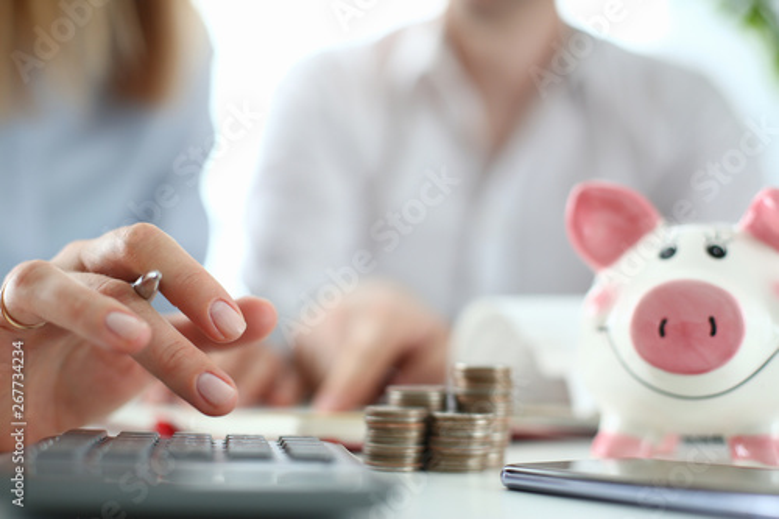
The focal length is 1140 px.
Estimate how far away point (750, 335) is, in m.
0.49
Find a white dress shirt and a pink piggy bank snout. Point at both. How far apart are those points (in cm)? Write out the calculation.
White dress shirt: at (441, 181), depth ≈ 99.7 cm
Pink piggy bank snout: at (687, 328), depth ≈ 48.6 cm
Gap in the image plane ≈ 12.6 cm
Depth gap = 99.7 - 48.6 = 51.1 cm
Straight-line distance = sqrt(gap in the image plane^2 + depth gap^2) = sqrt(12.6^2 + 51.1^2) = 52.6 cm
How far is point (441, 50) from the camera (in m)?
1.02
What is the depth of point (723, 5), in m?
1.18
